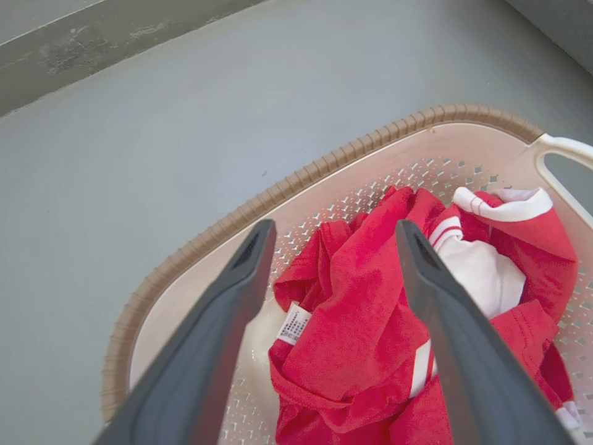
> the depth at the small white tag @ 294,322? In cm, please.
21.7 centimeters
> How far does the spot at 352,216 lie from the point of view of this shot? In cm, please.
22.5 centimeters
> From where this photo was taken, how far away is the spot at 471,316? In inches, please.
2.6 inches
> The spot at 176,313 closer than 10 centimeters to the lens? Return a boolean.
False
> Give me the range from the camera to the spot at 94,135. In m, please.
0.377 meters
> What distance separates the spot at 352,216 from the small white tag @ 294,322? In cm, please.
8.8 centimeters
